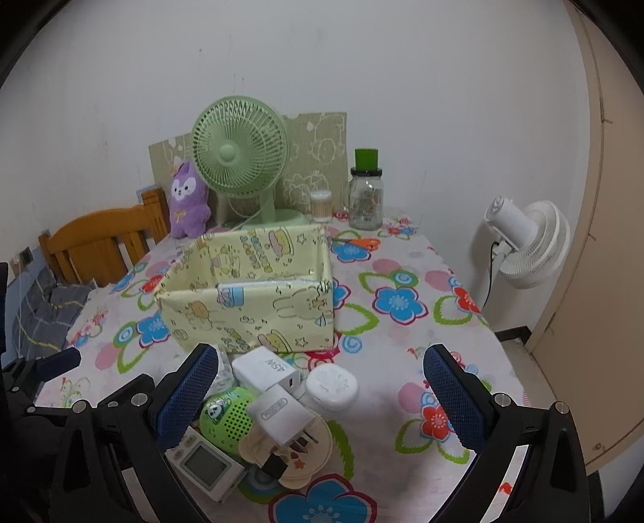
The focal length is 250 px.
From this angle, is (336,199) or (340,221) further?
(336,199)

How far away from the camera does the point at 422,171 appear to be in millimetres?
628

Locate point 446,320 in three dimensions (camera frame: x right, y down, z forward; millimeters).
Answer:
(176, 63, 309)

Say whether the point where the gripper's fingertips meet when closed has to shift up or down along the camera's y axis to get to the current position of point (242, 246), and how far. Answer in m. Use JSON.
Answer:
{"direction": "up", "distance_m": 0.081}

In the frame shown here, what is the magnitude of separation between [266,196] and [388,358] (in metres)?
0.450

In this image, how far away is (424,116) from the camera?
0.540 meters

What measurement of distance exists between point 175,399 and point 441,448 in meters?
0.224

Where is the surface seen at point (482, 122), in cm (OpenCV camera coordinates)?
(49.3, -46.7, 52.3)

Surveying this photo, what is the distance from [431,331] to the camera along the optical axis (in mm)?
296

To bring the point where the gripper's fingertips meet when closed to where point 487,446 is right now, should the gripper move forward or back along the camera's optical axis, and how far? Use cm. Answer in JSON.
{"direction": "back", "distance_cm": 8.5}

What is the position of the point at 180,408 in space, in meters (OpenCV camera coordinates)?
(-0.050, 0.047, 0.069)

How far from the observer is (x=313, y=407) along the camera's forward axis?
0.223 metres

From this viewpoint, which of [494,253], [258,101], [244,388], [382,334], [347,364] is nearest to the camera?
[244,388]

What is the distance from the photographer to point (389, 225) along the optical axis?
23.25 inches

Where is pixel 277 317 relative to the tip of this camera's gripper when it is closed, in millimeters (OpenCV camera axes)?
(-44, 5, 117)

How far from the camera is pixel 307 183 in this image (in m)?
0.654

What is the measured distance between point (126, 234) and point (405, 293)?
89.3cm

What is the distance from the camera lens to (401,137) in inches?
22.79

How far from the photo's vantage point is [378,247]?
1.627 feet

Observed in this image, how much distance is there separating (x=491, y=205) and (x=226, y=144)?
710 millimetres

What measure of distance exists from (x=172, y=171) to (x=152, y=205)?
0.124 m

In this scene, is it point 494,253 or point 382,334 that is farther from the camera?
point 494,253

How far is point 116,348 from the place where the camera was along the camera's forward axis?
0.922ft

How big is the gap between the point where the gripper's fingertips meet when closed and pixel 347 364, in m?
0.154

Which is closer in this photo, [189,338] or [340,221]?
[189,338]

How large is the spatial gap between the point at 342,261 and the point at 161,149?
25.44 inches

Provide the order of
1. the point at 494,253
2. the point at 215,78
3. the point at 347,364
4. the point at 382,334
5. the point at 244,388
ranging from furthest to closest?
the point at 494,253 > the point at 215,78 > the point at 382,334 > the point at 347,364 > the point at 244,388
